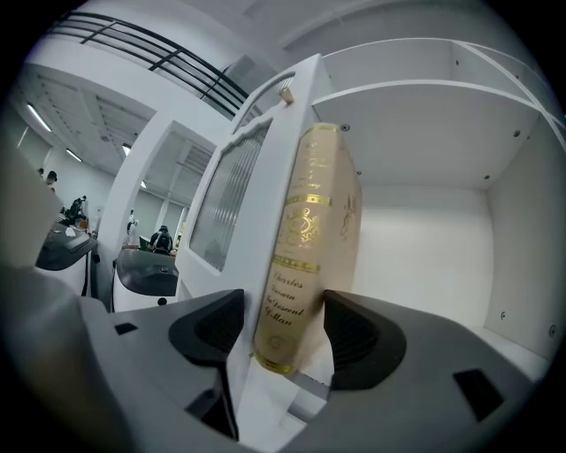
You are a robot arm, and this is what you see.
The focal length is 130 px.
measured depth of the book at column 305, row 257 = 0.089 m
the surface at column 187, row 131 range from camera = 1.194 m
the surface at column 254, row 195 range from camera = 0.144 m
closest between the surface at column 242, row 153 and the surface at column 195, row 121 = the surface at column 242, row 153
